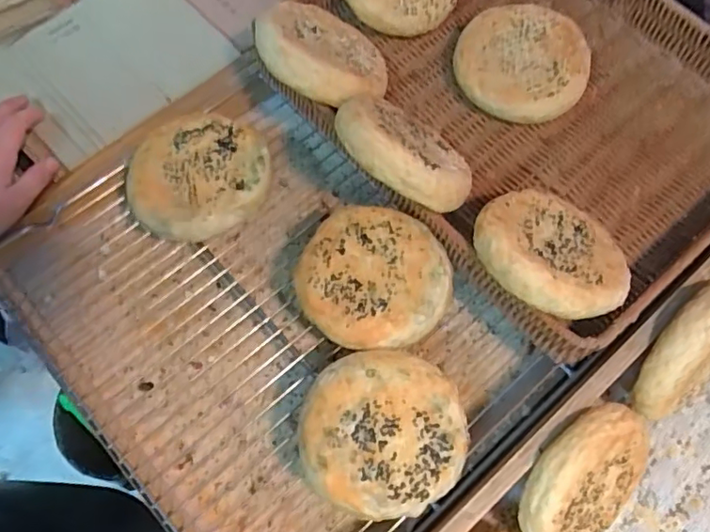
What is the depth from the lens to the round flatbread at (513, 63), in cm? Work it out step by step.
Opposite edges: (451, 63), (591, 63)
Real span across the line of sight: about 12.4 cm
Span in pixels = 591 - 451 = 140 px
Focal length: about 580 px
Depth = focal length * real span / span in pixels = 580 * 12.4 / 140 = 51.4 cm
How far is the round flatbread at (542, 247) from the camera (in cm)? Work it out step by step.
Opposite edges: (481, 209), (624, 302)
Real span across the line of sight: about 12.7 cm
Span in pixels = sqrt((624 - 481)^2 + (302 - 209)^2) = 171 px
Depth = focal length * real span / span in pixels = 580 * 12.7 / 171 = 43.1 cm
